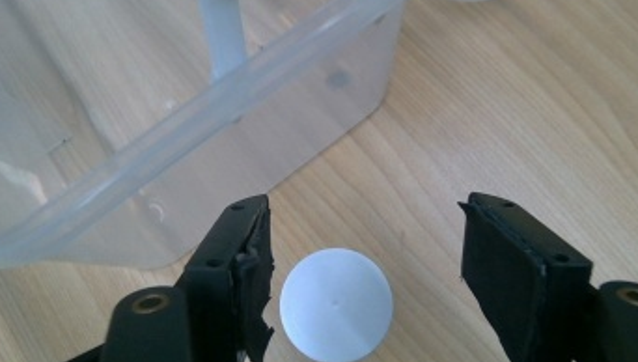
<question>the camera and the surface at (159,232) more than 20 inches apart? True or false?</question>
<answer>False.</answer>
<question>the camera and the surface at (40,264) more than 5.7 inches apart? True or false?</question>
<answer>True.</answer>
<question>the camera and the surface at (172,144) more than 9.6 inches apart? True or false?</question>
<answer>False.</answer>
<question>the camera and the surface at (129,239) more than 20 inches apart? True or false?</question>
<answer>False.</answer>
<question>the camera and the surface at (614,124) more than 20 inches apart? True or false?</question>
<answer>False.</answer>
